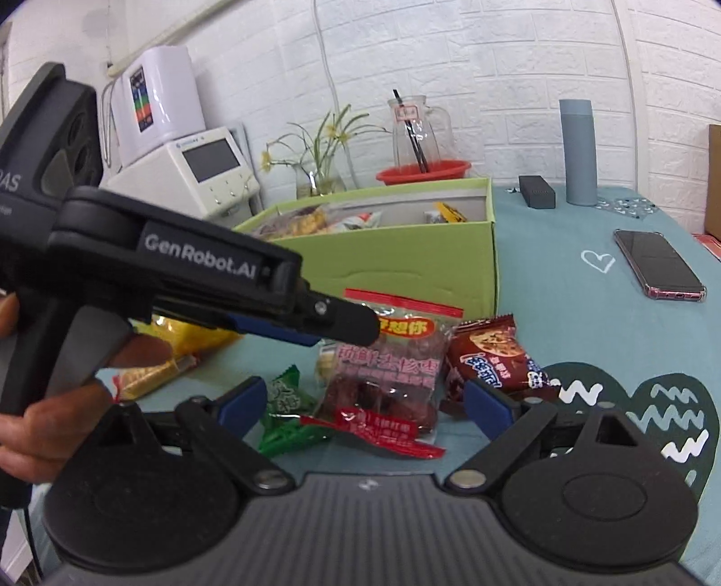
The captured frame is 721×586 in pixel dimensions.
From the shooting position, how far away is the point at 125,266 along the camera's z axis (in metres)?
0.07

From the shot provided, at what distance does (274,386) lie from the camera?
0.649ft

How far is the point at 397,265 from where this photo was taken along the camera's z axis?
0.778 ft

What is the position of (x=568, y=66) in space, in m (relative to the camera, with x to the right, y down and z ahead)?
(0.394, -0.471, 0.466)

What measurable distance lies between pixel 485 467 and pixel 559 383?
16.2cm

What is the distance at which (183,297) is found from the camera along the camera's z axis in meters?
0.10

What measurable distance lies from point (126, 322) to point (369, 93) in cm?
72.7

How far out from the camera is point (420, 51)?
22.17 inches

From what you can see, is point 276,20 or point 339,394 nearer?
point 339,394

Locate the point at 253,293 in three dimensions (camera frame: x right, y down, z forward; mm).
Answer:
(-35, -2, 95)

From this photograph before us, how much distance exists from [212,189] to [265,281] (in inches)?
30.02

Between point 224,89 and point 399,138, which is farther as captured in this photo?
point 224,89

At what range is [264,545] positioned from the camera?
3.9 cm

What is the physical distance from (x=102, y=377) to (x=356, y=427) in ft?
1.13

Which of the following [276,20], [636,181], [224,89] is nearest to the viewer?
[636,181]

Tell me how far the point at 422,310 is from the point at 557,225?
1.045 feet

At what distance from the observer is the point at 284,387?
7.69 inches

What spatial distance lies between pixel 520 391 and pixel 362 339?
0.10 m

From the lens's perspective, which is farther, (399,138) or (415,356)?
(399,138)

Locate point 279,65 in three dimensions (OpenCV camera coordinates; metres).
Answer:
(-0.236, -0.592, 0.672)

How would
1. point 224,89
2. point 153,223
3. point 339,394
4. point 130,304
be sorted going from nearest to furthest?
point 153,223, point 130,304, point 339,394, point 224,89

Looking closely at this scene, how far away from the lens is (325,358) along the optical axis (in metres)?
0.23

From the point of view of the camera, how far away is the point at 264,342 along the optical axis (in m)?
0.30
